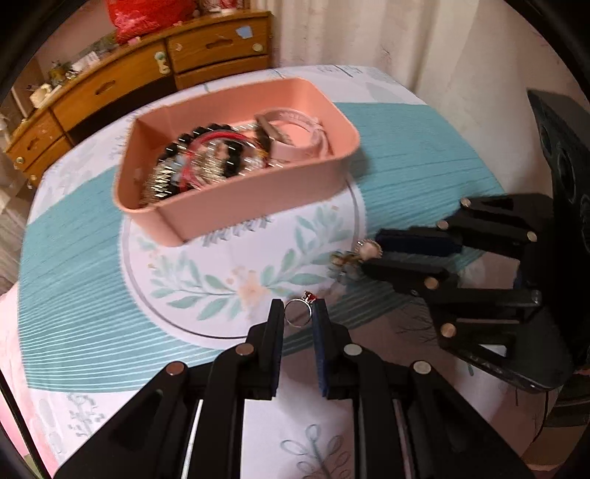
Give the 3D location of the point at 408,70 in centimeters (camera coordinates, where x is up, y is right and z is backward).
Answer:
(32.1, 20.4, -26.9)

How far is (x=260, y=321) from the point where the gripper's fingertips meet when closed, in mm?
23

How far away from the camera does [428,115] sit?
0.819 feet

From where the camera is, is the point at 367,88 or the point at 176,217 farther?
the point at 367,88

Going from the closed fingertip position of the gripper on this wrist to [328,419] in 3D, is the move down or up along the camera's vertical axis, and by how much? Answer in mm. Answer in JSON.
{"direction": "down", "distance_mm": 70}

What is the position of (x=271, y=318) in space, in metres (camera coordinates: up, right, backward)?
(-0.034, -0.011, -0.108)

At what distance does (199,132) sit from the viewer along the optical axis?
182 millimetres

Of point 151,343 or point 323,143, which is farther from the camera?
point 323,143

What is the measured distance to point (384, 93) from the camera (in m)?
0.262

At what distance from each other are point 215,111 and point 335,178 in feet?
0.461

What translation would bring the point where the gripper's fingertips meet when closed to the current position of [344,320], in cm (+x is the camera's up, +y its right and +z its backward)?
(-1.0, 3.2, -0.6)

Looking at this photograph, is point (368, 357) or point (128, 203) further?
point (128, 203)

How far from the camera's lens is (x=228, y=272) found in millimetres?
146

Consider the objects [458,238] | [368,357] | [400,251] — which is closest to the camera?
[368,357]

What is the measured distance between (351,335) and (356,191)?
113 mm

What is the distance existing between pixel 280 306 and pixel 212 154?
0.421ft

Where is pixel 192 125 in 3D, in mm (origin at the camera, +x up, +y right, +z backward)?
(125, -102, -187)

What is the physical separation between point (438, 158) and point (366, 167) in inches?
4.14

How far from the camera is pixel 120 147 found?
20.0cm

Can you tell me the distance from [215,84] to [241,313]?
1.052 ft

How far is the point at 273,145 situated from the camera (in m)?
0.163

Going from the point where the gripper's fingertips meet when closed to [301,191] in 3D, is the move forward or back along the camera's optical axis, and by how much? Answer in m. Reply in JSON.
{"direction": "forward", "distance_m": 0.021}

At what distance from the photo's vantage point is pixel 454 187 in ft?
0.627

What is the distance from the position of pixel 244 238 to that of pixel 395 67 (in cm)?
42.1

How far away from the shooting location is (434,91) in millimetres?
256

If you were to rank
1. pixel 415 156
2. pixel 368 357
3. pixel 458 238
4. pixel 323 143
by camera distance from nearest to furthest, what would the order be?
1. pixel 368 357
2. pixel 458 238
3. pixel 323 143
4. pixel 415 156

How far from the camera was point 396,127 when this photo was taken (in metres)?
0.224
